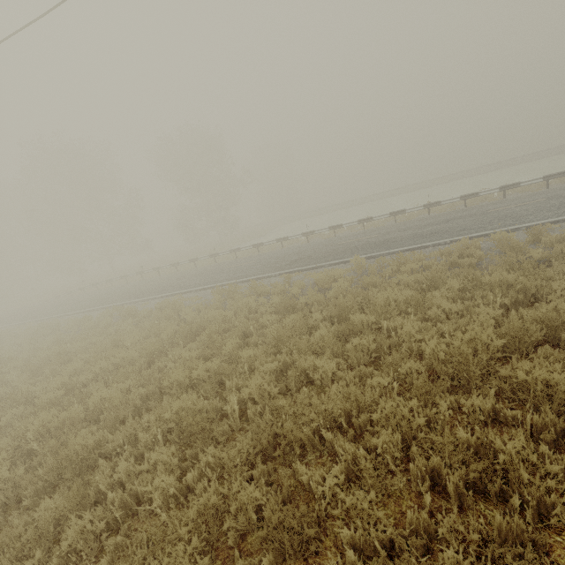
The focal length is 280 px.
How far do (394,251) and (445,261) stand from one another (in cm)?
317

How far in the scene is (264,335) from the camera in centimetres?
809

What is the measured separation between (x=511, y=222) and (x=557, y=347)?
28.1 feet

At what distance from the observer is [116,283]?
97.9 feet

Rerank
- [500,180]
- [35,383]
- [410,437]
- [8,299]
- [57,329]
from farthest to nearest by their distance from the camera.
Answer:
[8,299] > [500,180] > [57,329] > [35,383] > [410,437]

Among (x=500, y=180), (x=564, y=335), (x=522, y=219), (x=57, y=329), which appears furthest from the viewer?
(x=500, y=180)

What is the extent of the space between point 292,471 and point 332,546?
0.94 meters

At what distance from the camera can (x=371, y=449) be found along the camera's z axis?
3625 millimetres

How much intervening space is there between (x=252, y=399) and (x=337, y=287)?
449 cm

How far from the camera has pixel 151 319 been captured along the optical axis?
12.4m

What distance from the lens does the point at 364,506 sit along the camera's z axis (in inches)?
110

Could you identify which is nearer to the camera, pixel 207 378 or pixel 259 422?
pixel 259 422

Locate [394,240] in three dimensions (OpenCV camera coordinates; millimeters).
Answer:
(5293, -1988, 13391)

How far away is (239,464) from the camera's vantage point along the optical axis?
3.56 meters

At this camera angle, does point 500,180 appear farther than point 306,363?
Yes

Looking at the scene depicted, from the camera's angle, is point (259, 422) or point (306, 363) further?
point (306, 363)

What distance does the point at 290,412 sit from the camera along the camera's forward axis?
13.9 ft

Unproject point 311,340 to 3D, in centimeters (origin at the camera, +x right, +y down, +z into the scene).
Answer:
(66, 133, 650)

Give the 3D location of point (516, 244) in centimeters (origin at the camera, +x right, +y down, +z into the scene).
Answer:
(666, -107, 806)

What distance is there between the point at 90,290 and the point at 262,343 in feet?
97.6

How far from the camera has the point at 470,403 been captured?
3742 millimetres
